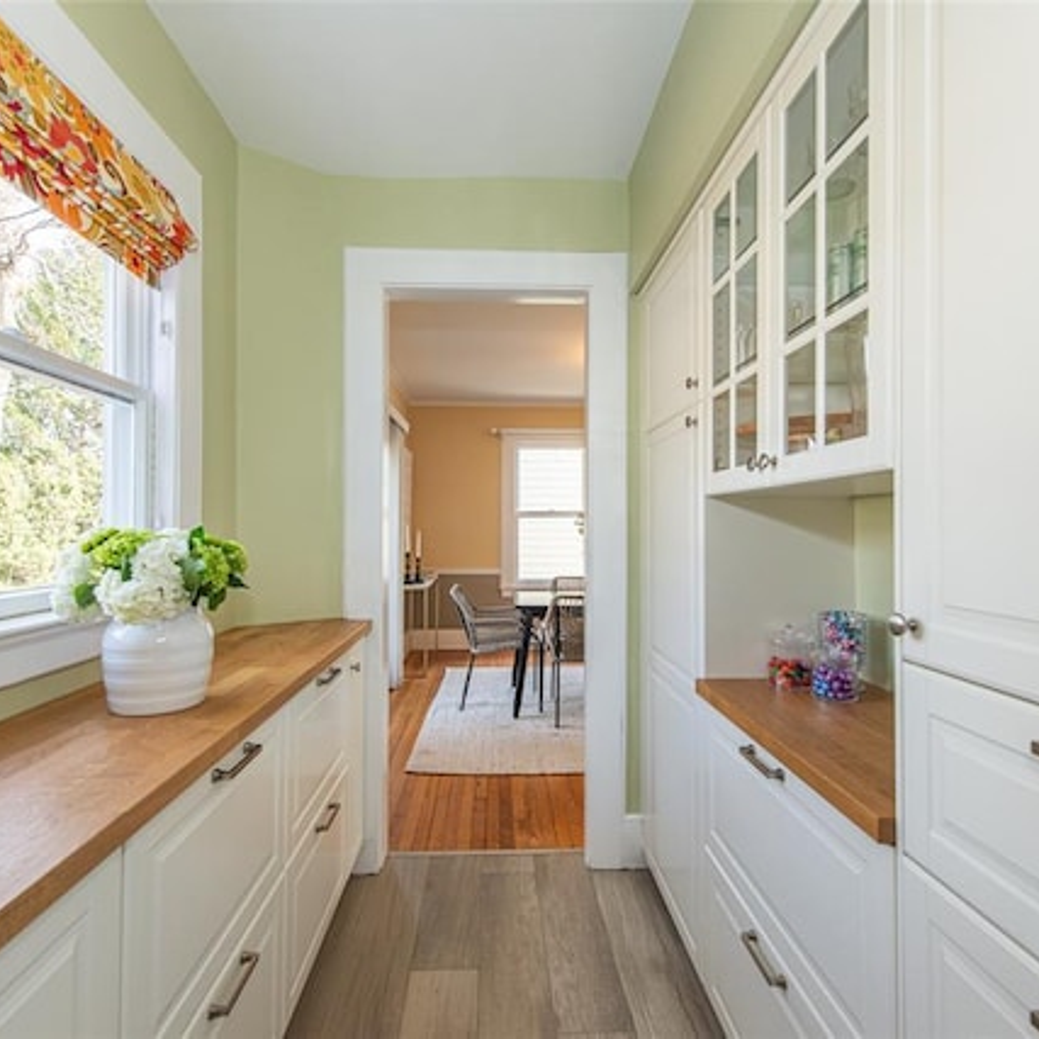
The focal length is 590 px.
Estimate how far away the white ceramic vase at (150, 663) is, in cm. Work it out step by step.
Opposite edges: (100, 661), (213, 661)
Physical size ~ 22.4 cm
Size in the image = 213 - 100 = 113 px
Depth = focal length * physical size / size in the image = 590 * 22.4 / 113 = 117.0 cm
